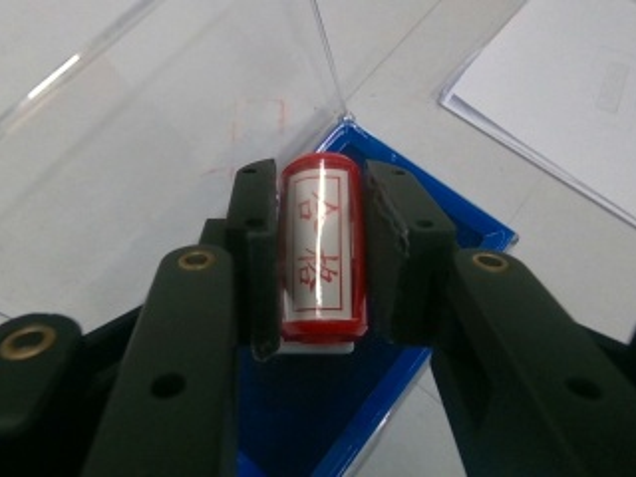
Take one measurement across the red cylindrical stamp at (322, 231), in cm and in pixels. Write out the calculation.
Physical span ~ 4.8 cm
Edge pixels: (322, 154), (322, 346)
Span in the image = 346 - 154 = 192 px
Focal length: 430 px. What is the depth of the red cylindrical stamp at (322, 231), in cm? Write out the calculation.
Depth = focal length * physical span / span in the image = 430 * 4.8 / 192 = 10.8 cm
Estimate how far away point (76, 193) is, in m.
0.192
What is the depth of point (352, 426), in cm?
14.6
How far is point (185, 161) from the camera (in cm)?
19.6
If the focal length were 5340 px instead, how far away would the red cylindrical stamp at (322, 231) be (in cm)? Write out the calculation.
Depth = focal length * physical span / span in the image = 5340 * 4.8 / 192 = 133.5 cm
